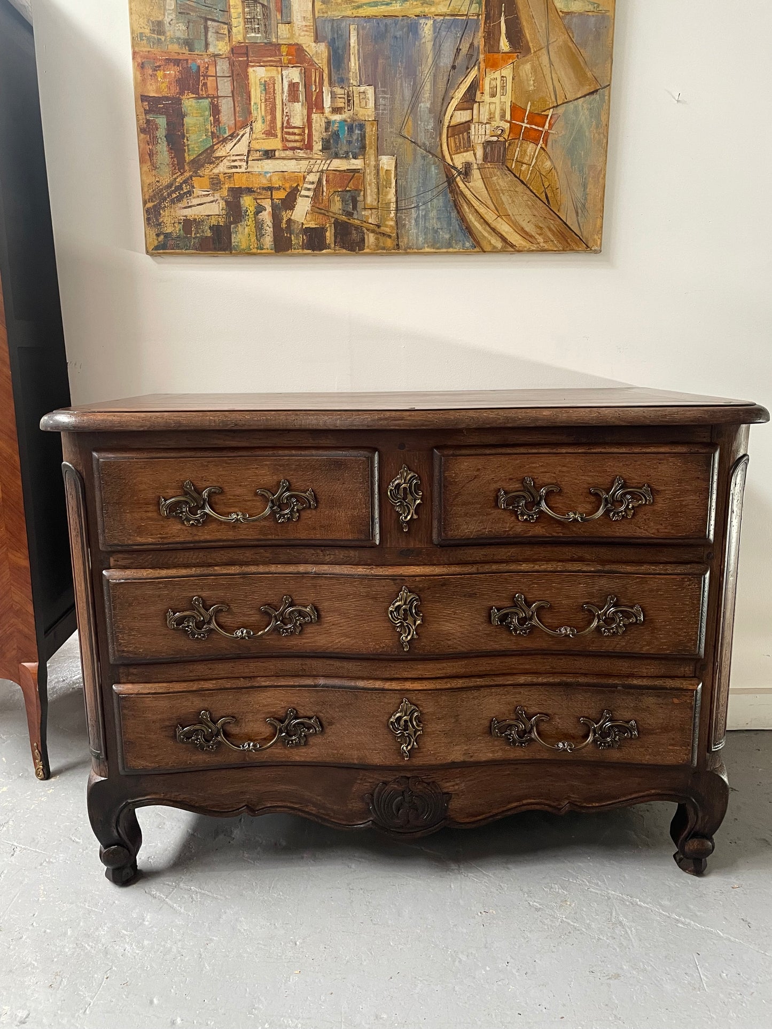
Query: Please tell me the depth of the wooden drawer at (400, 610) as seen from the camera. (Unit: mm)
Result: 1436 mm
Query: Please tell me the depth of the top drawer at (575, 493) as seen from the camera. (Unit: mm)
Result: 1414 mm
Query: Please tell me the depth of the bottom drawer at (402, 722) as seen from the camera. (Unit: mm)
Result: 1469 mm
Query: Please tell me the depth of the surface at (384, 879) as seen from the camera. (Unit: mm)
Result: 1564 mm
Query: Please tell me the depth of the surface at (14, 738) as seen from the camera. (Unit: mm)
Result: 2052 mm
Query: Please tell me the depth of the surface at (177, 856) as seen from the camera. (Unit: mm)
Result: 1635 mm
